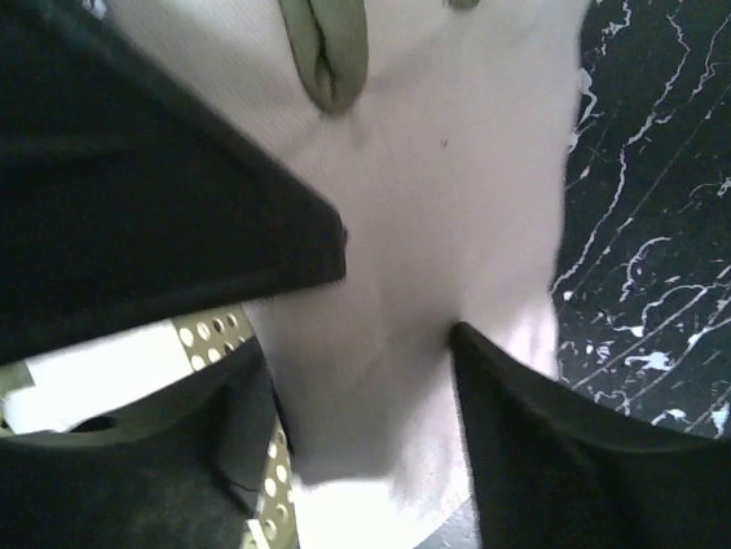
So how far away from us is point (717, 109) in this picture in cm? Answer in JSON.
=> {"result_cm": 24.3}
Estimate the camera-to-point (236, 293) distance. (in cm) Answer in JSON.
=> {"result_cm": 7.5}
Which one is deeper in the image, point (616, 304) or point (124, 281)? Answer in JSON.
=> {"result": "point (616, 304)"}
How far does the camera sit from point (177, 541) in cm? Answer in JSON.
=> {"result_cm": 6.2}
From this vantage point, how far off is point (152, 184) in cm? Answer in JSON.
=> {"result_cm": 6.8}
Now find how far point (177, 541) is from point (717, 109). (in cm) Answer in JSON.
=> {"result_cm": 29.1}
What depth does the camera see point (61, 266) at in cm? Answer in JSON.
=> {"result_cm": 6.3}
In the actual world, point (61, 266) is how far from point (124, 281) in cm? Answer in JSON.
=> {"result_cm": 0.8}
